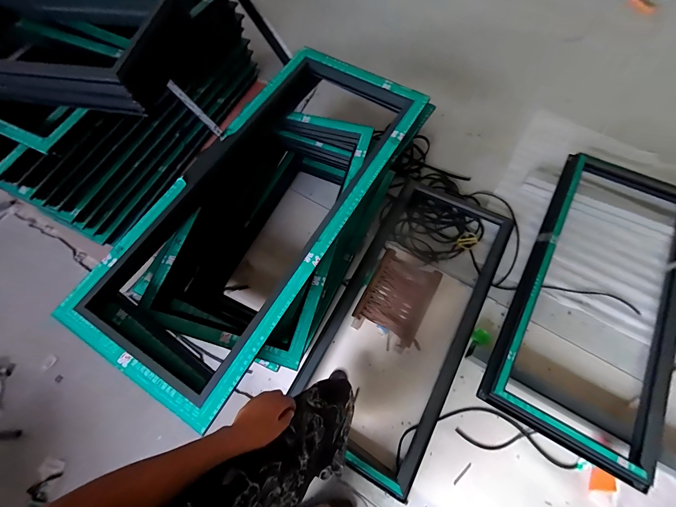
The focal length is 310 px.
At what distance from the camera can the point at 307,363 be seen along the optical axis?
4.394 ft

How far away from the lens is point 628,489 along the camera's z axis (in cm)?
113.8

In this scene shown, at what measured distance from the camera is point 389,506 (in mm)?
1163

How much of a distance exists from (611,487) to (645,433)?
0.246 meters

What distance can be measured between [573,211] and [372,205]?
1001 millimetres

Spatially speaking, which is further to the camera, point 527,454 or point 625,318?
point 625,318

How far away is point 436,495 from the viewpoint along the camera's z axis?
3.864ft

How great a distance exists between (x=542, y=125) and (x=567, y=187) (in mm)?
761

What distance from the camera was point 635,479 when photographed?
1046 mm

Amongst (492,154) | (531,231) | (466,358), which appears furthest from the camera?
(492,154)

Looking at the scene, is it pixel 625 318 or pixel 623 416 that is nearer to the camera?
pixel 623 416

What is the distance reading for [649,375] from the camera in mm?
1191

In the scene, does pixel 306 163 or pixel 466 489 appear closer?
pixel 466 489

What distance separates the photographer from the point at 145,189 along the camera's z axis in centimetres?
168.4

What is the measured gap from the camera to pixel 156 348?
1004 mm

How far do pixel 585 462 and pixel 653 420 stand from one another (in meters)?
0.282

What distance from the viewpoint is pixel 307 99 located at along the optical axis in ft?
6.564

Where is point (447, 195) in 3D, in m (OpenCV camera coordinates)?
(0.601, -0.317, 1.693)

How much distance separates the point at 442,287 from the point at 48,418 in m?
1.872

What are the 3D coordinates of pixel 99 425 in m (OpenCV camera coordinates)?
(-1.081, 0.780, 1.397)

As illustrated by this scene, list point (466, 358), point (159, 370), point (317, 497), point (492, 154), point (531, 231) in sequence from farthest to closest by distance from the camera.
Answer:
point (492, 154) → point (531, 231) → point (466, 358) → point (317, 497) → point (159, 370)

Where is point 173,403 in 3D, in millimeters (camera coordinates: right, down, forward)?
(-425, 389, 800)

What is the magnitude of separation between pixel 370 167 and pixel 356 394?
3.048 feet
